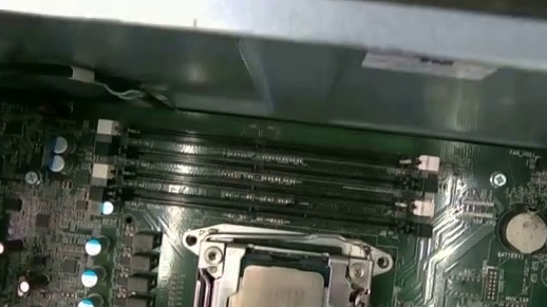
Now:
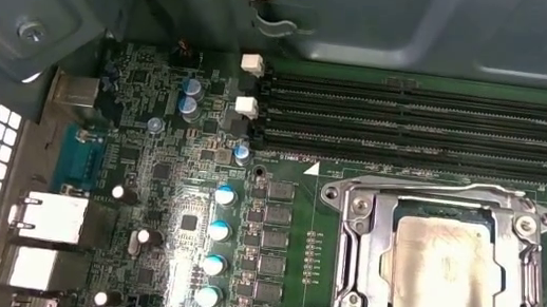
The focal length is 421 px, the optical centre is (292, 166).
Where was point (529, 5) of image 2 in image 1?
[340, 102]
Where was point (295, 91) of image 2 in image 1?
[159, 142]
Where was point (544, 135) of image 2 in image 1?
[390, 185]
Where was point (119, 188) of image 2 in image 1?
[0, 245]
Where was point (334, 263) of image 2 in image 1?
[193, 300]
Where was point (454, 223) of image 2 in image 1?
[293, 271]
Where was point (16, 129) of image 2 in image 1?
out of view
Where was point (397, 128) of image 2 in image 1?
[253, 180]
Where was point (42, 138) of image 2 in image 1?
out of view
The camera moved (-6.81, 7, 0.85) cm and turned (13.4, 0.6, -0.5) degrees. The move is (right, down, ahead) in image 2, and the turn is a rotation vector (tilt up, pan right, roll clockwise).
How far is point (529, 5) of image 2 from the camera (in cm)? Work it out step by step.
Match in image 1: (340, 102)
Lens distortion: small
Without the rotation = (340, 102) rotated by (-13.4, -0.6, 0.5) degrees = (335, 201)
Parallax in y = 201 − 5 = 196 px
Pixels from centre = 201 − 166 = 35 px
Depth = (focal length × move down − pixels from centre × move ahead) / parallax = (421 × 7 − 35 × 0.85) / 196 = (2947 − 29.75) / 196 = 2917.25 / 196 = 14.9 cm
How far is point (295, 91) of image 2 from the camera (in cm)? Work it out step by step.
Match in image 1: (159, 142)
Lens distortion: small
Without the rotation = (159, 142) rotated by (-13.4, -0.6, 0.5) degrees = (152, 240)
Parallax in y = 240 − 91 = 149 px
Pixels from centre = 240 − 166 = 74 px
Depth = (focal length × move down − pixels from centre × move ahead) / parallax = (421 × 7 − 74 × 0.85) / 149 = (2947 − 62.9) / 149 = 2884.1 / 149 = 19.4 cm
